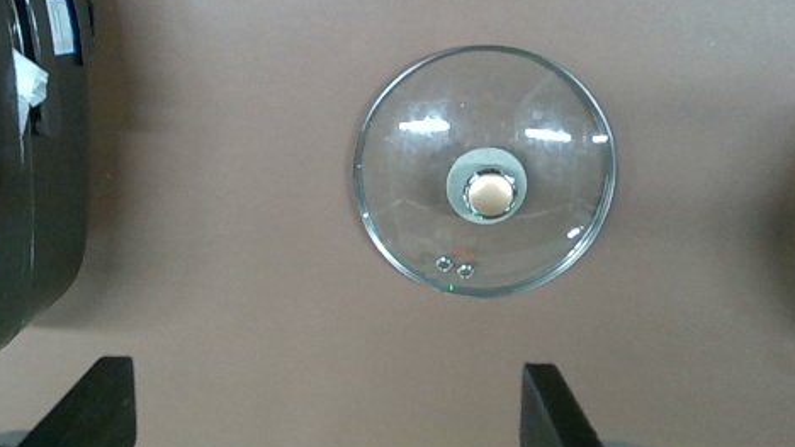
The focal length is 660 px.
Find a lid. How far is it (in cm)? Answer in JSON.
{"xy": [484, 158], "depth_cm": 57.6}
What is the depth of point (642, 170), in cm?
60.4
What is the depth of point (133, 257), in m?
0.648
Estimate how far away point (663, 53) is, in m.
0.580
